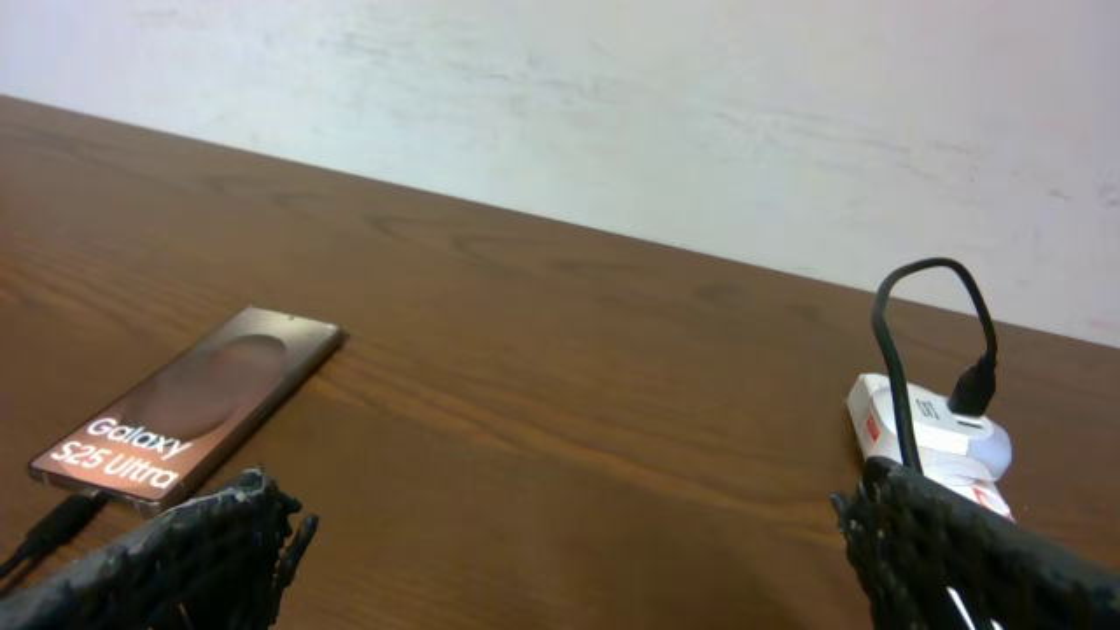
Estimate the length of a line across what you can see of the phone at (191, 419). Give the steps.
Real size ~ 15.7 cm
Opposite edges: (92, 491), (325, 324)
Size in the image = sqrt((325 - 92)**2 + (491 - 324)**2) = 287 px
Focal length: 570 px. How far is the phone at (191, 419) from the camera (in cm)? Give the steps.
Distance = focal length * real size / size in the image = 570 * 15.7 / 287 = 31.2 cm
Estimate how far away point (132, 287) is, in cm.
41.5
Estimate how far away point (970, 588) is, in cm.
6.4
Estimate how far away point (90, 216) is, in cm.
49.4
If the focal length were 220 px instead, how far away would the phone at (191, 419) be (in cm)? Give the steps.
Distance = focal length * real size / size in the image = 220 * 15.7 / 287 = 12.0 cm
